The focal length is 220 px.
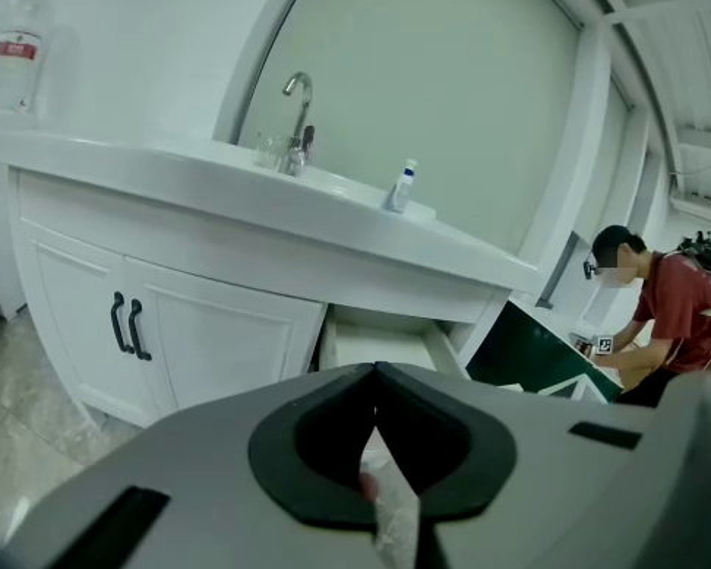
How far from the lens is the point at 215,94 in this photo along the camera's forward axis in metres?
0.455

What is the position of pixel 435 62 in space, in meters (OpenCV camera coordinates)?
(0.307, -0.894, 0.596)

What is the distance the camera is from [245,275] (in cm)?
26.6

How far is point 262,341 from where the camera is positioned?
32.0 cm

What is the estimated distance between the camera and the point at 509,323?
0.476 m

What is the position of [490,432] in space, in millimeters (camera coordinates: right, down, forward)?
(38, 44, 52)

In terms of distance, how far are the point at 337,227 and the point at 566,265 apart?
2385 millimetres

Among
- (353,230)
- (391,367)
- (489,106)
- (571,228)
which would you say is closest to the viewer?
(391,367)

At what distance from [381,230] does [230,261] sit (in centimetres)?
18.5

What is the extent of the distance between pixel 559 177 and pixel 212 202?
5.120 feet

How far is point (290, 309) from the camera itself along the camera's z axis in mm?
300

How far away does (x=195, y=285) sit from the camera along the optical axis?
0.261 m

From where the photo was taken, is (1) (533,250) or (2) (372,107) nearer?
(2) (372,107)

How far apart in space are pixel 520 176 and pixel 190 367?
146.7cm

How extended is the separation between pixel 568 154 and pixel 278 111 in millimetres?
1520

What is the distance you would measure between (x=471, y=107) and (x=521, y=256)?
886mm

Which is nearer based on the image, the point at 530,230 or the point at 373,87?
the point at 373,87

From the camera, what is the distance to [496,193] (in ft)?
3.041

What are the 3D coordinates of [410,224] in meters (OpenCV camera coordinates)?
(0.060, -0.066, 0.231)

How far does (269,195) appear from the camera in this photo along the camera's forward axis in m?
0.193

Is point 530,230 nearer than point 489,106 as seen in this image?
No

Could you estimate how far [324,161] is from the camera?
740 mm

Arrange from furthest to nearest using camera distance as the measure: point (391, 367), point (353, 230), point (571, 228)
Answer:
1. point (571, 228)
2. point (353, 230)
3. point (391, 367)
